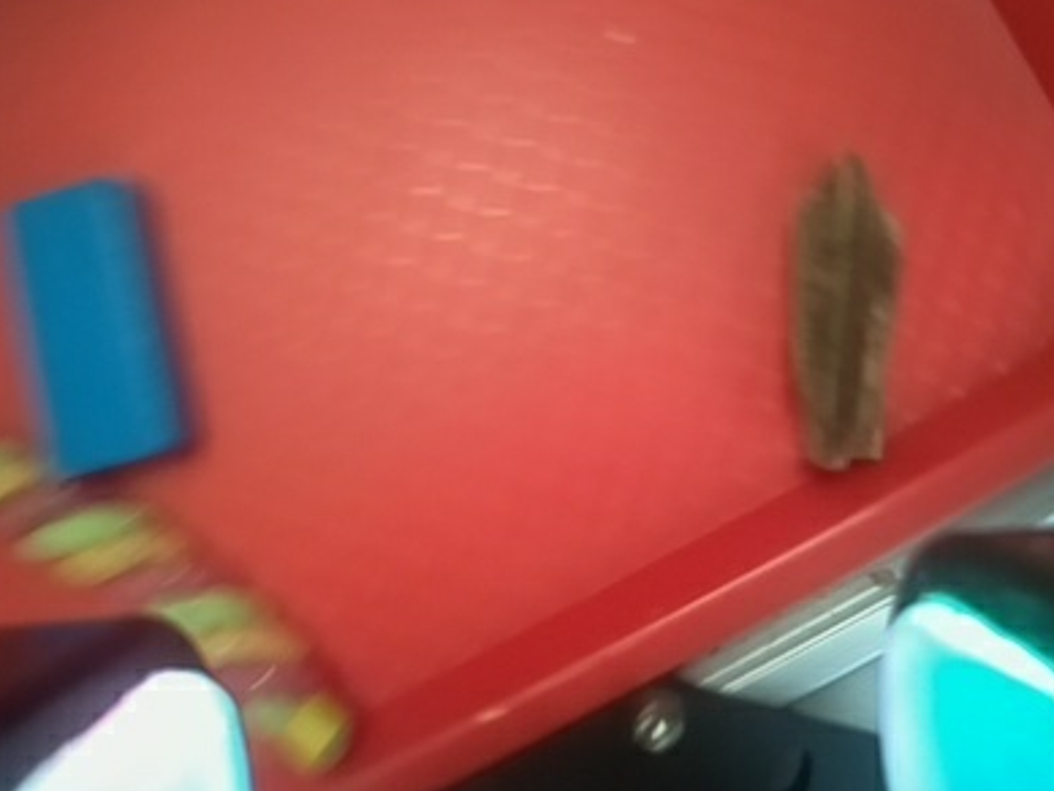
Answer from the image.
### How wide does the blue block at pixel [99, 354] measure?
about 2.9 centimetres

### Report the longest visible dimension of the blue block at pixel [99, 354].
about 6.2 centimetres

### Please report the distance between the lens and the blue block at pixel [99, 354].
about 19.1 centimetres

